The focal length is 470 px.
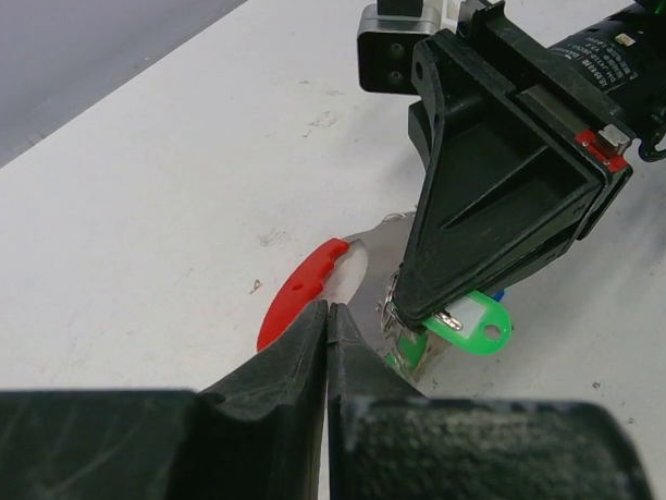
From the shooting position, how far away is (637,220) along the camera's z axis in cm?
29.7

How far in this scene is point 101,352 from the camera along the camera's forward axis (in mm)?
312

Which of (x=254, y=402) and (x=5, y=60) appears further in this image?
(x=5, y=60)

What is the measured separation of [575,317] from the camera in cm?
27.0

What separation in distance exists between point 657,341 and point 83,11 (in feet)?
1.781

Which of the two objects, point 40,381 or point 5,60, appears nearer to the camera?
point 40,381

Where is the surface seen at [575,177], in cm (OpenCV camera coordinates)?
(8.6, -2.6, 16.4)

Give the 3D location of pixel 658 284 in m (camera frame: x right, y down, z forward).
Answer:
(0.193, 0.021, 0.272)

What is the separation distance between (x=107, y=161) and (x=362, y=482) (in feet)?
1.449

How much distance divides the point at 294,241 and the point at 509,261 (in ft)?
0.617

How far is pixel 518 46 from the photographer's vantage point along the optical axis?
18.5cm

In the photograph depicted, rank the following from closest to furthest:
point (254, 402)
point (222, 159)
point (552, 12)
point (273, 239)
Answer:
point (254, 402), point (273, 239), point (222, 159), point (552, 12)

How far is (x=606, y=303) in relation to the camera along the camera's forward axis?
0.271 meters

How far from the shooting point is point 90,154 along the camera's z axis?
424 millimetres

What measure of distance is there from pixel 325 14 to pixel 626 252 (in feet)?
1.189

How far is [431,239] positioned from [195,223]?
23.3 centimetres

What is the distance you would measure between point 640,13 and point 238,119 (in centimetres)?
30.4

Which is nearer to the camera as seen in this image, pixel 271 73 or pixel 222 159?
pixel 222 159

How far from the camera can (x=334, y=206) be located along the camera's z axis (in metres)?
0.345

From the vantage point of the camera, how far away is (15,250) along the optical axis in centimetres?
37.5

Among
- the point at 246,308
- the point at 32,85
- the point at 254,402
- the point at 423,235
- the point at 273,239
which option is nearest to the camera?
the point at 254,402

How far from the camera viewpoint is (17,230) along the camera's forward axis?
15.22 inches

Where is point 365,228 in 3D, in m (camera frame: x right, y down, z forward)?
(0.023, -0.015, 0.331)
